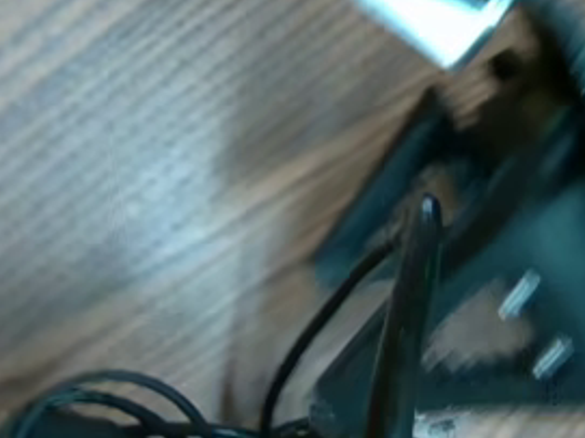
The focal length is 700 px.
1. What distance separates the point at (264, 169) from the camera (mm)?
Approx. 331 mm.
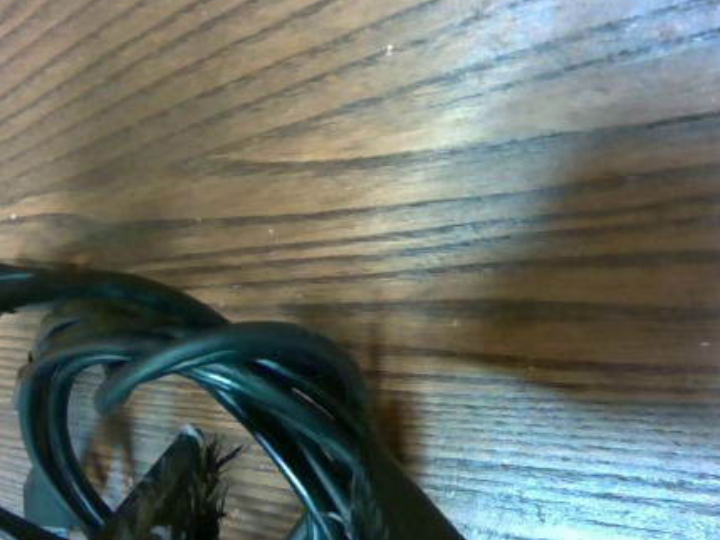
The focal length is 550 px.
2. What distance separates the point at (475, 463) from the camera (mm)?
Approx. 119 mm.
